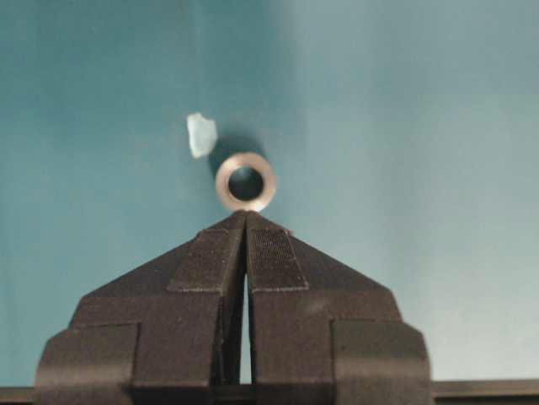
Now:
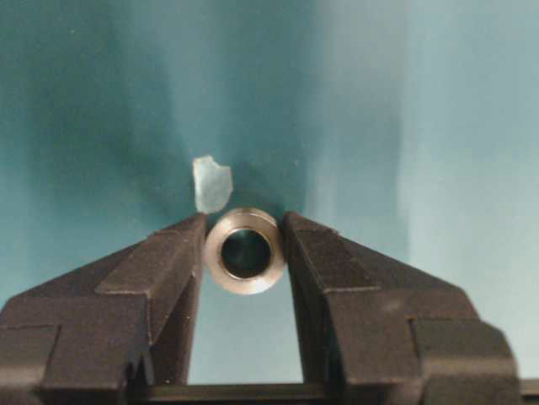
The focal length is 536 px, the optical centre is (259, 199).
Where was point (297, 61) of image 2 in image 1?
[262, 46]
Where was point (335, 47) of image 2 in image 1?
[288, 35]
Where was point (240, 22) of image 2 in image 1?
[221, 21]
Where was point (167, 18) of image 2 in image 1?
[171, 22]
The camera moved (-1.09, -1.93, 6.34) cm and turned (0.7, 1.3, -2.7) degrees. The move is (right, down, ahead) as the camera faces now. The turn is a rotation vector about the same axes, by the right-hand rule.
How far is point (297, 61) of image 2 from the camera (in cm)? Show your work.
Same point in image 1: (262, 46)
Lens distortion: small
Without the rotation = (262, 46) rotated by (-0.7, -1.3, 2.7) degrees = (257, 53)
Shift in x = 257 - 297 = -40 px
Pixels from centre = 257 - 259 = -2 px
Depth = (focal length × move right - pixels from centre × move ahead) / shift = (536 × (-1.09) - (-2) × 6.34) / (-40) = (-584.24 - (-12.68)) / (-40) = -571.56 / (-40) = 14.3 cm
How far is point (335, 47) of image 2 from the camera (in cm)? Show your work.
Same point in image 1: (288, 35)
Lens distortion: small
Without the rotation = (288, 35) rotated by (-0.7, -1.3, 2.7) degrees = (283, 44)
Shift in x = 283 - 335 = -52 px
Pixels from centre = 283 - 259 = 24 px
Depth = (focal length × move right - pixels from centre × move ahead) / shift = (536 × (-1.09) - 24 × 6.34) / (-52) = (-584.24 - 152.16) / (-52) = -736.4 / (-52) = 14.2 cm
